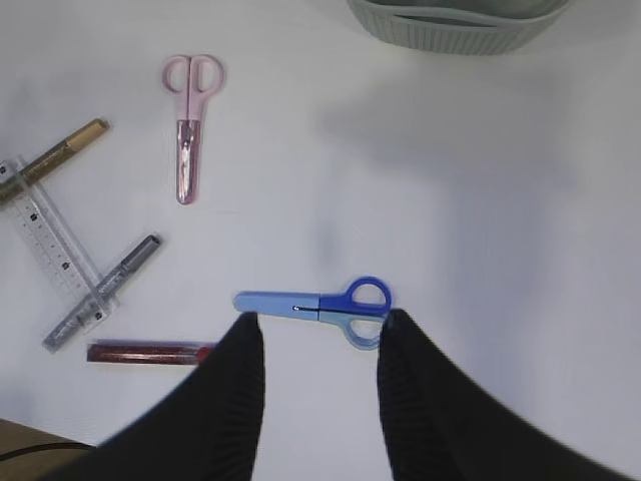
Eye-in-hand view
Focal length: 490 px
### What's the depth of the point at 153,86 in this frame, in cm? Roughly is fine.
Looks like 42 centimeters.

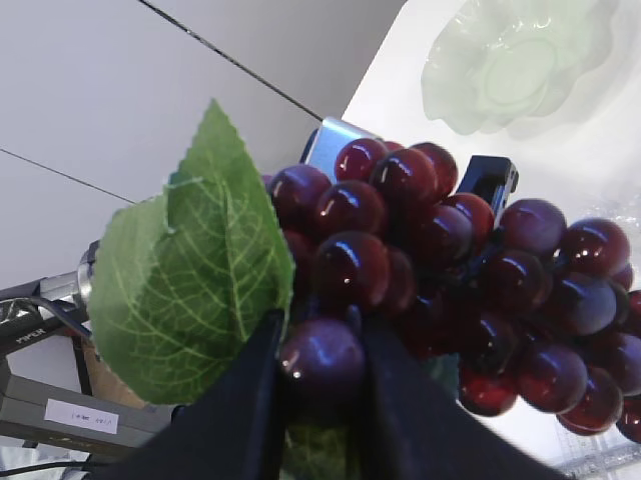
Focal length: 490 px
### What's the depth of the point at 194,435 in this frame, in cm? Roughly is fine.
Looks like 7 centimeters.

